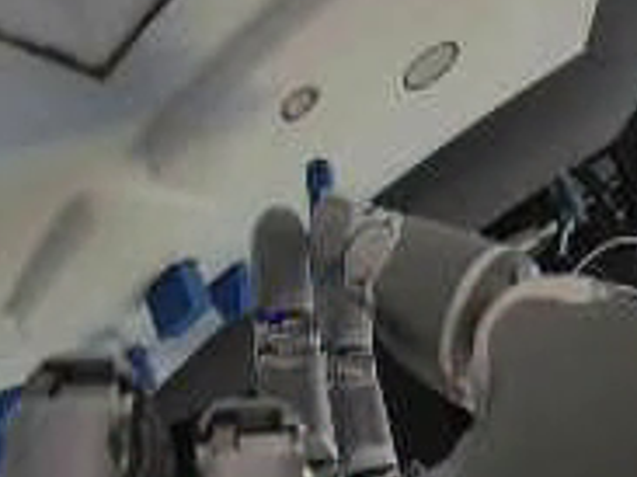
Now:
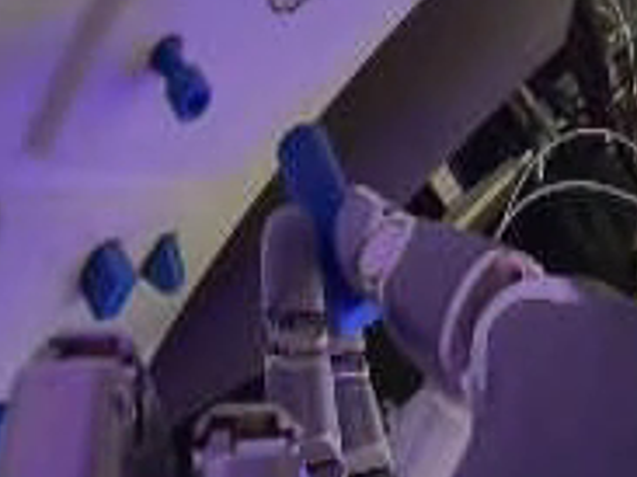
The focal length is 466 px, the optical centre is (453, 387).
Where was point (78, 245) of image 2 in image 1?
[156, 259]
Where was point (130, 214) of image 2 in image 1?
[213, 240]
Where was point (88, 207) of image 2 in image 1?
[176, 225]
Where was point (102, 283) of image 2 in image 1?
[175, 298]
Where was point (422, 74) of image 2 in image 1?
[495, 155]
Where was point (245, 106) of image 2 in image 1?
[347, 162]
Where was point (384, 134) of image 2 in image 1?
[445, 200]
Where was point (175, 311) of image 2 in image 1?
[219, 328]
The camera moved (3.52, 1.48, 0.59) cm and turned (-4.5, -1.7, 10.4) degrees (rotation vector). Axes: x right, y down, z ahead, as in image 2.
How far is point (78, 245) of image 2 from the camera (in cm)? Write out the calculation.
Match in image 1: (156, 259)
Lens distortion: too large to triangulate
Depth ≈ 14.2 cm
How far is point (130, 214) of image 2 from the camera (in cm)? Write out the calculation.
Match in image 1: (213, 240)
Lens distortion: too large to triangulate
Depth ≈ 15.8 cm
